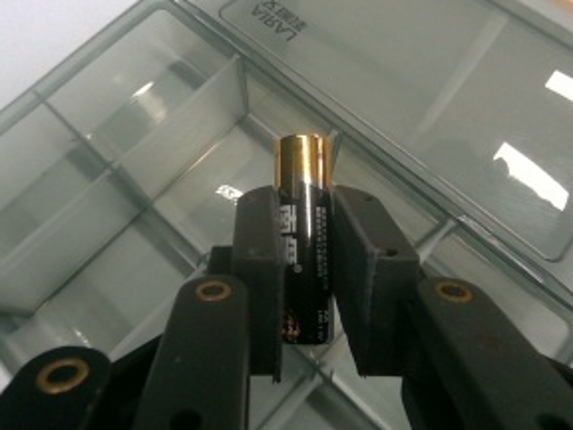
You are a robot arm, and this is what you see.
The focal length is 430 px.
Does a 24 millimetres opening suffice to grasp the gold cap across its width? Yes.
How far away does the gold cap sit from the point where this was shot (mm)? 99
